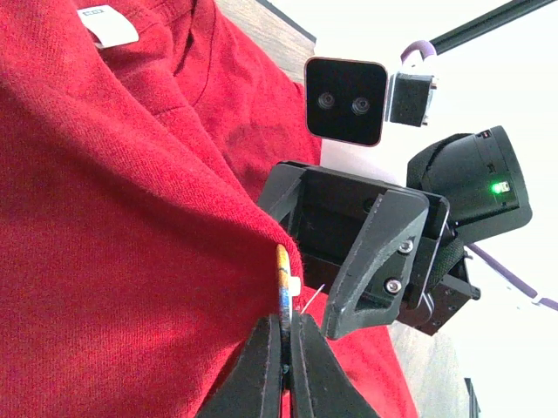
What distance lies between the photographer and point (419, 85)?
15.1 centimetres

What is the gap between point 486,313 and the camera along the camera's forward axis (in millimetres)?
746

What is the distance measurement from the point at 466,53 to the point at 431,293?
66.5 centimetres

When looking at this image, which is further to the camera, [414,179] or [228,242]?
[414,179]

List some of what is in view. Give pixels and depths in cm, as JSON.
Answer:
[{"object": "brooch", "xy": [283, 277], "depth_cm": 9.7}]

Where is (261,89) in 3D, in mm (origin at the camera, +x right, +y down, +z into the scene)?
(-18, -104, 290)

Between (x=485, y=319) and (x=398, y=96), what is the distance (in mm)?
769

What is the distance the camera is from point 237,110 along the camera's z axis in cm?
25.2

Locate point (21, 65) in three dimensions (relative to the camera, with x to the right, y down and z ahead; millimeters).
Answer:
(-94, -53, 121)

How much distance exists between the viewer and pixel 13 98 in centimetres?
12.2

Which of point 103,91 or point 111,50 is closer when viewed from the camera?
point 103,91

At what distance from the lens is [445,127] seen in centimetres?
74.6

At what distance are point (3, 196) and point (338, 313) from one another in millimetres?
131

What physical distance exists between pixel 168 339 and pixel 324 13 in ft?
1.57

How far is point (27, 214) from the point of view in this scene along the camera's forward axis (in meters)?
0.13

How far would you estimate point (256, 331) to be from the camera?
0.08 metres

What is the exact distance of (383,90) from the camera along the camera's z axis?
15.4 centimetres

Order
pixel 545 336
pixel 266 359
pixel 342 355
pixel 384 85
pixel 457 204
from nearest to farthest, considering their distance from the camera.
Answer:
pixel 266 359 → pixel 384 85 → pixel 457 204 → pixel 342 355 → pixel 545 336
